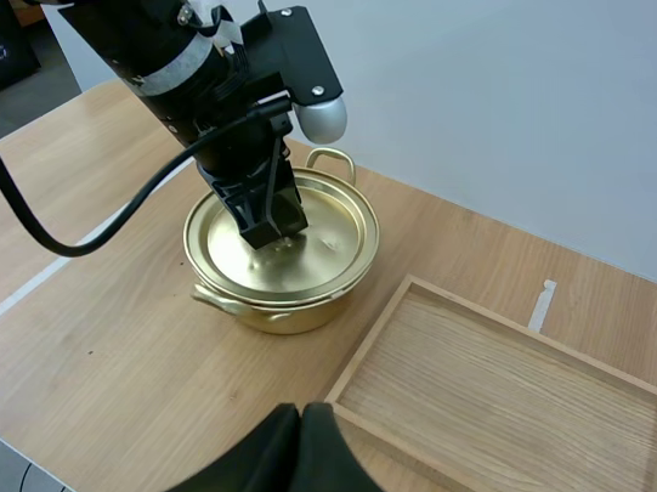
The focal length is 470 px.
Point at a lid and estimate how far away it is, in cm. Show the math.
Pixel: (311, 266)
Edge pixels: (193, 266), (374, 215)
Size in the image = √((374 - 193)² + (266 - 215)²) = 188 px
Real size ≈ 16.4 cm
Distance = focal length · real size / size in the image = 470 · 16.4 / 188 = 41.0 cm
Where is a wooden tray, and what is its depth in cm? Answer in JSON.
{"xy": [545, 436], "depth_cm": 38.0}
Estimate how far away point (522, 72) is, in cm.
41.4
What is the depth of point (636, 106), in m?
0.388
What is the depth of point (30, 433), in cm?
36.6
